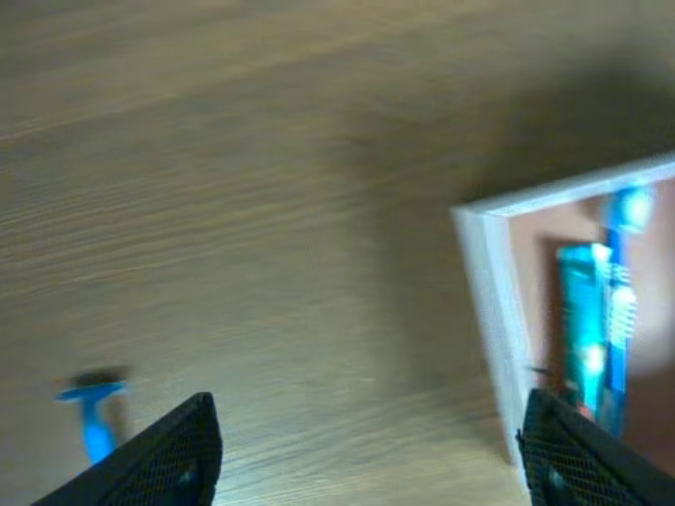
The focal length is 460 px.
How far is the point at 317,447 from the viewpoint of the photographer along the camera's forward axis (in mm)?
322

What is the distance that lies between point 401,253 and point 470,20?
0.503ft

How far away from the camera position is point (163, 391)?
0.327 meters

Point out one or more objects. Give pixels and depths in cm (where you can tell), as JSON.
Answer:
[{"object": "container wall", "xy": [488, 309]}, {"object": "small blue razor", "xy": [96, 413], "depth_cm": 32.8}]

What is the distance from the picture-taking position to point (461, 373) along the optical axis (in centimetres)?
30.5

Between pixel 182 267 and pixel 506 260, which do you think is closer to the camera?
pixel 506 260

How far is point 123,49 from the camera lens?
11.95 inches

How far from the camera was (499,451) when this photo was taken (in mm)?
309

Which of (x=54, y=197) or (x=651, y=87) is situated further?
(x=54, y=197)

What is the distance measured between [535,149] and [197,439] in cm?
26.8

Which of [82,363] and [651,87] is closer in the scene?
[651,87]

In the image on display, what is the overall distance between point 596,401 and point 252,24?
0.326 meters

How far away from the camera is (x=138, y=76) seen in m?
0.304

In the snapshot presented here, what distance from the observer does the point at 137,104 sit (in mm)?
307

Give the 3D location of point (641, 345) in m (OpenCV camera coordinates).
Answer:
(0.206, 0.062, 0.290)

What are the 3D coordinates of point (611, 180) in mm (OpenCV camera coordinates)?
(175, -46, 278)

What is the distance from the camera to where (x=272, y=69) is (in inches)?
11.62

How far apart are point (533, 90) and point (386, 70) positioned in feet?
0.310
